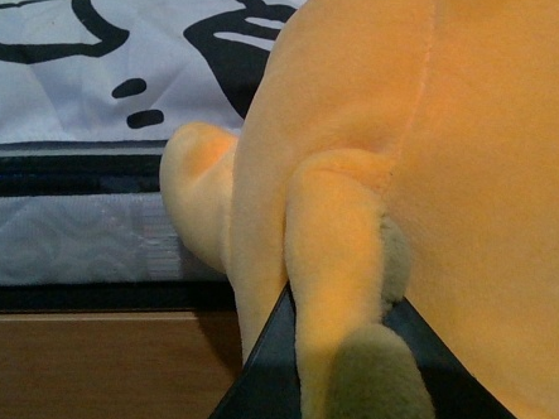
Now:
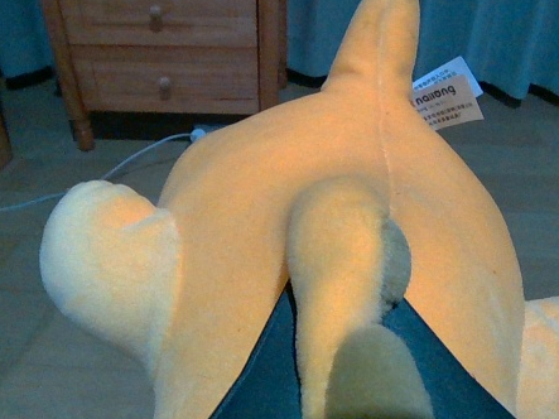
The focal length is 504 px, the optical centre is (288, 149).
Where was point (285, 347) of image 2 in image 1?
on the gripper
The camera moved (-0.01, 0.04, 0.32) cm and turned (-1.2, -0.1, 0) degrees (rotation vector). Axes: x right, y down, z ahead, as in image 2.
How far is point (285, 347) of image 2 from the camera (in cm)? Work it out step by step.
Match in image 1: it moves with the camera, so can't triangulate
Estimated depth: about 6.7 cm
